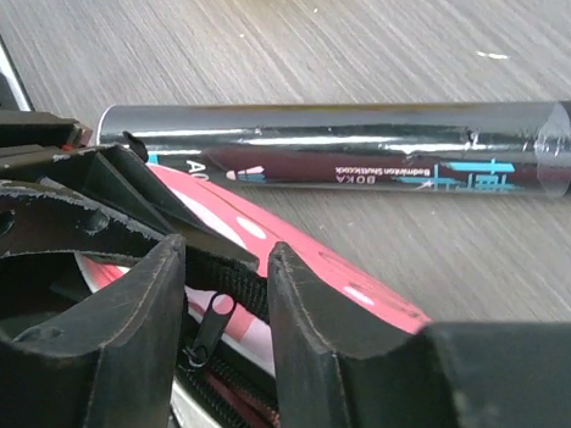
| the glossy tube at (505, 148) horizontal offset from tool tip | right by 17.9 cm |
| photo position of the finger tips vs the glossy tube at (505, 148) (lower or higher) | lower |
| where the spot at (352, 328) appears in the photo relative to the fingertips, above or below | below |
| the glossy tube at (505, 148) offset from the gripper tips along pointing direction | 13.8 cm |
